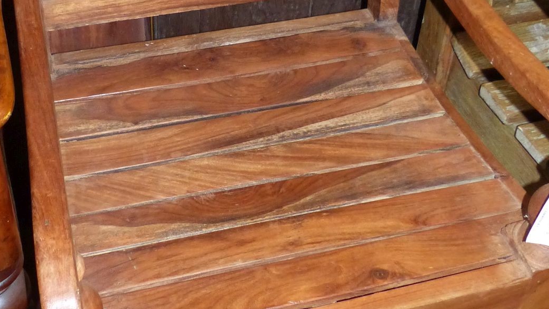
I want to know how far the slatted wooden seat located at (266, 173) is from the camera.
~1.44 metres

